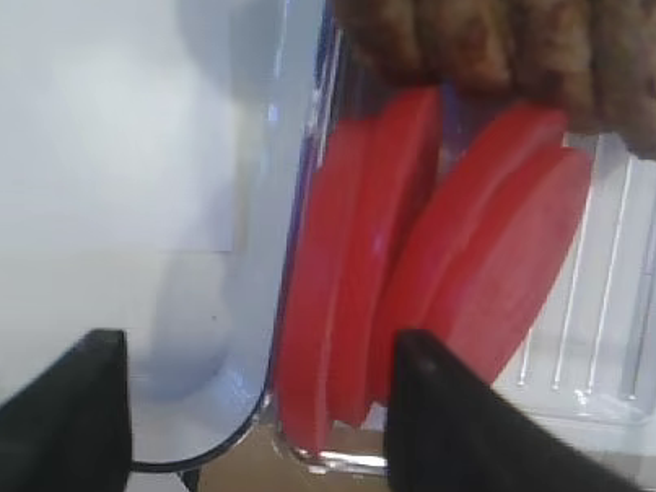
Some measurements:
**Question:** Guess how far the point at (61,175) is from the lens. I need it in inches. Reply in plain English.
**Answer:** About 8.4 inches.

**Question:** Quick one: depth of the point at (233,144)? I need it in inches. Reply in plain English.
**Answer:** It's about 8.7 inches away.

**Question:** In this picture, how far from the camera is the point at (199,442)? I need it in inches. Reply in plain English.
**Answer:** It's about 8.2 inches away.

